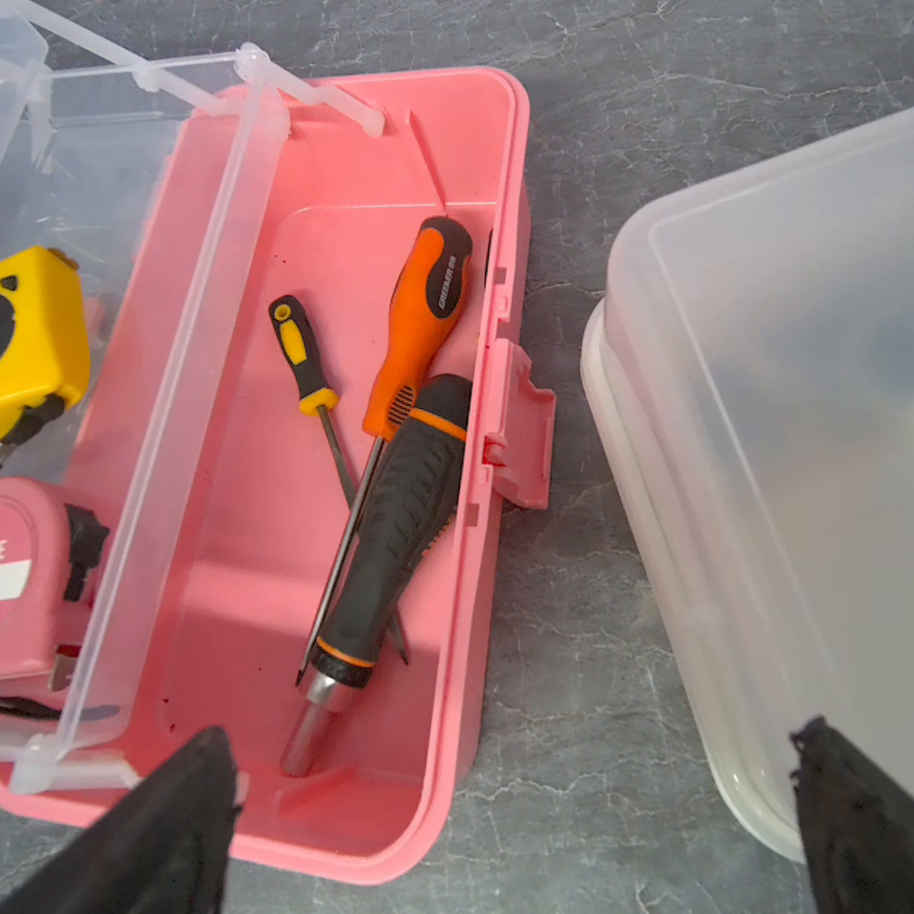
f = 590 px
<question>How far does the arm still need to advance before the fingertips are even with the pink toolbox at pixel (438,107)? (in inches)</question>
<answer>9.0 in.</answer>
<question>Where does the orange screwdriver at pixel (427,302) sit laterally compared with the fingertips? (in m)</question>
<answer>0.037 m to the left.</answer>
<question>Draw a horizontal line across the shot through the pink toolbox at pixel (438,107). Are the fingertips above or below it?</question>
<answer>Below.</answer>
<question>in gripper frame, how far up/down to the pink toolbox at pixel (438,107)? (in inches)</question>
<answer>3.6 in up.</answer>
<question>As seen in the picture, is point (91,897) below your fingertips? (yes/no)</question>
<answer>Yes.</answer>
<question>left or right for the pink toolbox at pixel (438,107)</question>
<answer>Left.</answer>
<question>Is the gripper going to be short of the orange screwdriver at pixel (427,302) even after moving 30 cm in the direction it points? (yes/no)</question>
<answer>No.</answer>
